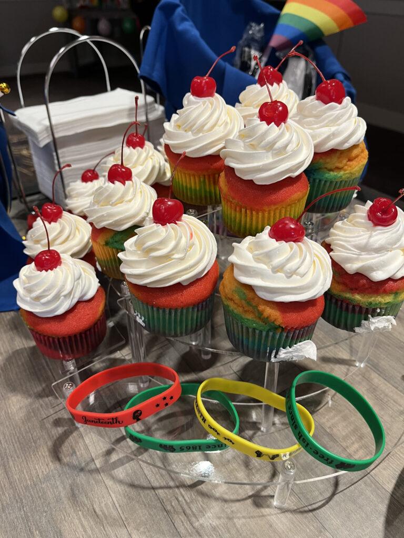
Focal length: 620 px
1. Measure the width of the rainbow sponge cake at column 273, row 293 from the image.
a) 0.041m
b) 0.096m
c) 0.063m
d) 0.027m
c)
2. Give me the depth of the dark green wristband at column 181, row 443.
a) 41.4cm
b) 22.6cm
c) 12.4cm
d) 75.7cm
a)
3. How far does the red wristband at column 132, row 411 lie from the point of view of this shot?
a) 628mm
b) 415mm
b)
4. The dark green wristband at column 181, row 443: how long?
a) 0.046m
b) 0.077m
b)
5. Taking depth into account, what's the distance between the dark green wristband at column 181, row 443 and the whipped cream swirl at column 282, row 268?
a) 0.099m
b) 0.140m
b)
